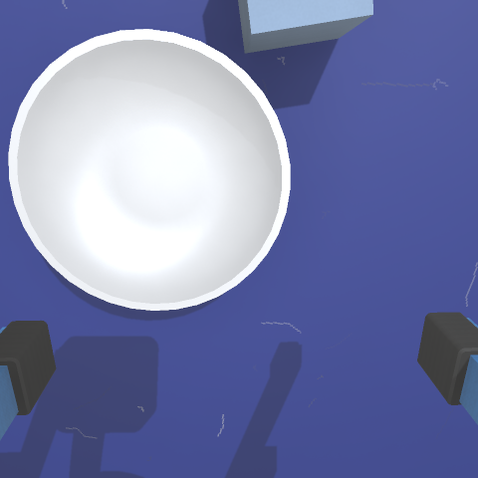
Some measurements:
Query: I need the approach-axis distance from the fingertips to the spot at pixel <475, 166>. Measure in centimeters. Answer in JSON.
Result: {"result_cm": 8.2}
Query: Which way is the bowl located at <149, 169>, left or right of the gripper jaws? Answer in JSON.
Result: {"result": "left"}
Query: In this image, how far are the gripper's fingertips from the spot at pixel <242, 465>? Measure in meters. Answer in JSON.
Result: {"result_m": 0.149}
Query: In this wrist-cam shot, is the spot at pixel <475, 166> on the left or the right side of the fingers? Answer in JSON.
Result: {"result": "right"}
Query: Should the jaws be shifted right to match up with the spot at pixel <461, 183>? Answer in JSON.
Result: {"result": true}
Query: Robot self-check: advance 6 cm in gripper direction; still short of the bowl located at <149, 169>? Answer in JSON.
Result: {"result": true}
